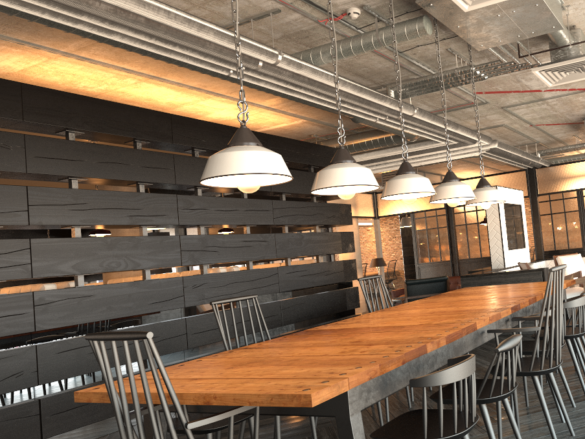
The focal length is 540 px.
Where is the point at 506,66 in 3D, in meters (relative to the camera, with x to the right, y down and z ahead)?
(1.95, -1.48, 4.82)

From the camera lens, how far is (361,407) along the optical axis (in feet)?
6.47

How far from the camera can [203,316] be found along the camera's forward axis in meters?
5.76

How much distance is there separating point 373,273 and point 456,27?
525 inches

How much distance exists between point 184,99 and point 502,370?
5037mm

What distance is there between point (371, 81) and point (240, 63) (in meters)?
3.69

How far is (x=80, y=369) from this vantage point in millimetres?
4904

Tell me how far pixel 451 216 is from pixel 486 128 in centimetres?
367

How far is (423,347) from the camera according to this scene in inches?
89.1

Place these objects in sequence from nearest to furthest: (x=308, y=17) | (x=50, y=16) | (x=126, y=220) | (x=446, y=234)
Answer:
1. (x=50, y=16)
2. (x=308, y=17)
3. (x=126, y=220)
4. (x=446, y=234)

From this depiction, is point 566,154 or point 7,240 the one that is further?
point 566,154

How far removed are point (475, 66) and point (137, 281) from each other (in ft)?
11.7

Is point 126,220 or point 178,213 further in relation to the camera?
point 178,213

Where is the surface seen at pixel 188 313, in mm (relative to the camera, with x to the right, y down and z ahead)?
(-913, 886, 5715)

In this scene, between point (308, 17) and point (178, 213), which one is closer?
point (308, 17)

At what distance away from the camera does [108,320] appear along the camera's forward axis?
203 inches

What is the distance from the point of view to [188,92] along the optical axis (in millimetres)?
6310

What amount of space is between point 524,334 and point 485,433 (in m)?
3.58

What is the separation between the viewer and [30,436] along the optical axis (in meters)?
4.61

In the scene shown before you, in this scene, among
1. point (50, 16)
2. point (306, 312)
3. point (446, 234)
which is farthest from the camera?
point (446, 234)

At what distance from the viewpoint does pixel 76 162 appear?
5.08m

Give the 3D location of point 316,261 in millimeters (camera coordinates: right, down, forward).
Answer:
(311, 553, 7321)

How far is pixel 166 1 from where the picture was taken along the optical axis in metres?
4.24
